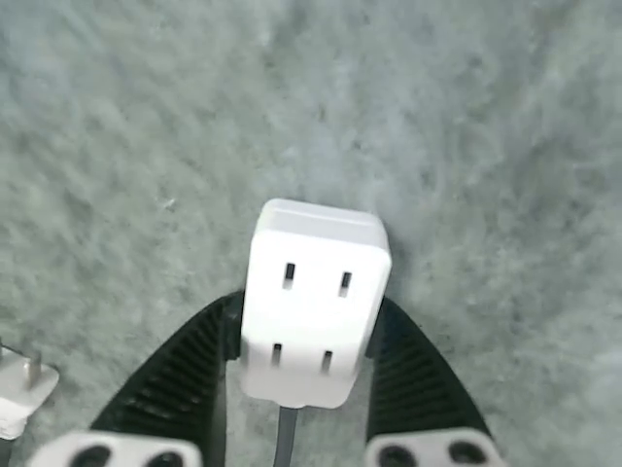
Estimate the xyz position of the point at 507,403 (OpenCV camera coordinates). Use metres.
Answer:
(0.056, 0.050, 0.130)

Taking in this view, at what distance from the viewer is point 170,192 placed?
112mm

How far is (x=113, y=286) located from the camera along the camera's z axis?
0.13 m

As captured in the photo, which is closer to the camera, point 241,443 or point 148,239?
point 148,239

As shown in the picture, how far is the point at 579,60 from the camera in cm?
8.8

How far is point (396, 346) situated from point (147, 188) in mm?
74

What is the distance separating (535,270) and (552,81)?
4.7 centimetres

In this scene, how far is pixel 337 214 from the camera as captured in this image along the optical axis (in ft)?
0.35

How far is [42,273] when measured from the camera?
130 mm

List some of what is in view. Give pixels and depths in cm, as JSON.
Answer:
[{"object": "loose two-prong plug", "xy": [19, 398], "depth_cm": 14.5}, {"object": "white outlet socket", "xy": [314, 242], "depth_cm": 9.6}]

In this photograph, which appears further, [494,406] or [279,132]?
[494,406]

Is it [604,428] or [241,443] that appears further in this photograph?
[241,443]

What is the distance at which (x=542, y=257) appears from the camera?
0.11 meters

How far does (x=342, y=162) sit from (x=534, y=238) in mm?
50

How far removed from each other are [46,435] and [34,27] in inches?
5.67

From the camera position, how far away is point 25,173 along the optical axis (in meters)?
0.12

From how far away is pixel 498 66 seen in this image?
9.0cm

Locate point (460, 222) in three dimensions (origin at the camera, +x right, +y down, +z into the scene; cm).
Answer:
(3.4, -0.3, 10.6)
